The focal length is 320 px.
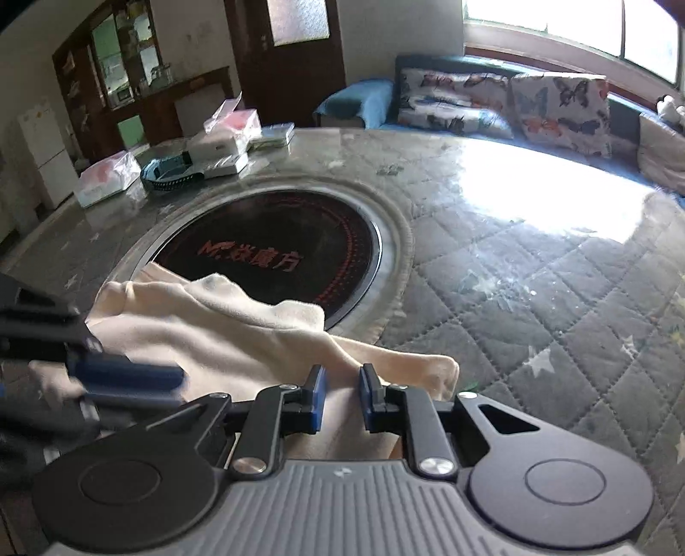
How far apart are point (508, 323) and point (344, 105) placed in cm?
130.8

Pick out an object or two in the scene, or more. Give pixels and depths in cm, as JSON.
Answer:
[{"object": "round quilted table", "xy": [534, 299], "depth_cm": 20.6}, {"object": "black hotplate", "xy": [278, 252], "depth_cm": 27.9}, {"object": "cream garment", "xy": [223, 334], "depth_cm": 18.1}, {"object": "basket", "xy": [171, 170], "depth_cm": 44.5}]

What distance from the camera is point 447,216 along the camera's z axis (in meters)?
0.29

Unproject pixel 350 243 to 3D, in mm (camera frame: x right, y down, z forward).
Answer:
(6, -47, 278)

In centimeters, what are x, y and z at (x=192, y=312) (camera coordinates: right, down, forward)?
(-9.9, 1.1, 19.2)

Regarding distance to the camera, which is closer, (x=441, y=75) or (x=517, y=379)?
(x=517, y=379)

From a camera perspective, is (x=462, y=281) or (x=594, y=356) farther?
(x=462, y=281)

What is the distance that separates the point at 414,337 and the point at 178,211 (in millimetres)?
334

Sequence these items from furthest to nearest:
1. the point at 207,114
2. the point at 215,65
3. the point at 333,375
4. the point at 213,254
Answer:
1. the point at 207,114
2. the point at 215,65
3. the point at 213,254
4. the point at 333,375

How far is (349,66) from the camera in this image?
171.1 cm

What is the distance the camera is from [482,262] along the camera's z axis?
239mm

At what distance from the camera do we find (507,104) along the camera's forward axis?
1357mm

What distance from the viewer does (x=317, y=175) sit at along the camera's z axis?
0.38 metres

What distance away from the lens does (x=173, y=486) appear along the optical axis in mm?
44

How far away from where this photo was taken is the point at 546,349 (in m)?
0.18

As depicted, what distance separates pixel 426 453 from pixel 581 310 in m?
0.21

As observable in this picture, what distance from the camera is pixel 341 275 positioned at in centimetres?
25.1

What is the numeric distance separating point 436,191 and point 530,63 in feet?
6.96
